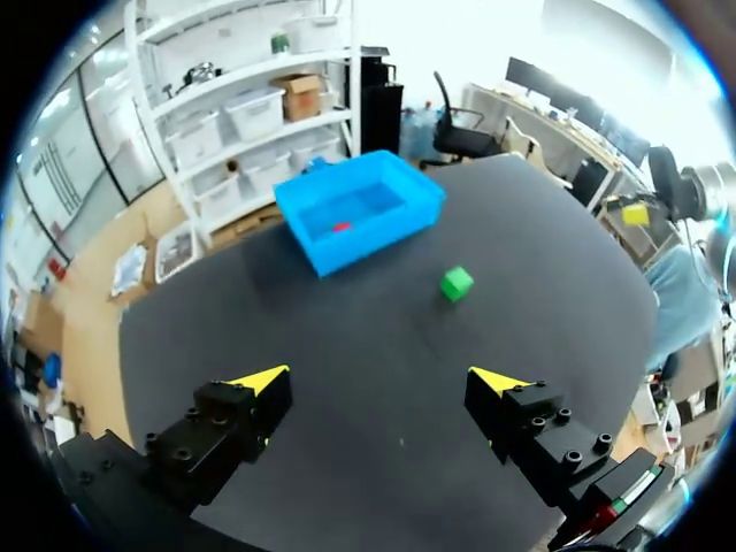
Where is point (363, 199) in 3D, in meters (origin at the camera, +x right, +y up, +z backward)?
(-0.027, 0.155, -0.439)

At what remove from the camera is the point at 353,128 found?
4.221 feet

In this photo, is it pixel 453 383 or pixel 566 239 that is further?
pixel 566 239

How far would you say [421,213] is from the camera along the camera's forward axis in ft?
1.19

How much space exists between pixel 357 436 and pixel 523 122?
116.91 inches

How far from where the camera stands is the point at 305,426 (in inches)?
9.14

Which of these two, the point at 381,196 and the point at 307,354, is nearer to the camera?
the point at 307,354

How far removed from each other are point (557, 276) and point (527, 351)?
0.596 feet

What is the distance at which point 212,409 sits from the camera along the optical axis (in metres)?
0.07

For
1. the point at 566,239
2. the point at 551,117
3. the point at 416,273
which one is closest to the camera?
the point at 416,273

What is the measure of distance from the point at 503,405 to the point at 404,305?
0.26 m

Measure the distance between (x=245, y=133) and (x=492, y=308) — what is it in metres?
1.29

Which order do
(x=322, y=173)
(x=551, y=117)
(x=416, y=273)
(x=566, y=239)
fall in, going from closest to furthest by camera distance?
(x=416, y=273), (x=322, y=173), (x=566, y=239), (x=551, y=117)

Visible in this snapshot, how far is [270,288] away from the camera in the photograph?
33.0 cm

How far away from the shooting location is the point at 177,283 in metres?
0.32

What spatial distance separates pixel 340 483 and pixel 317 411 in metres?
0.09

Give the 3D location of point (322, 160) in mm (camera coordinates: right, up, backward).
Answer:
(-335, 726, -1299)

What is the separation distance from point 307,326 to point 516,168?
0.70 metres

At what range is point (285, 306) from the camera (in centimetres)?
31.5

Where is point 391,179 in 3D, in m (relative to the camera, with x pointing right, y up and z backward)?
(0.025, 0.199, -0.447)

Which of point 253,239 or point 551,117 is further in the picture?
point 551,117

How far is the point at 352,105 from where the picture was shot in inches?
45.08

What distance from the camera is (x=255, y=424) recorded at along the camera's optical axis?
0.08m
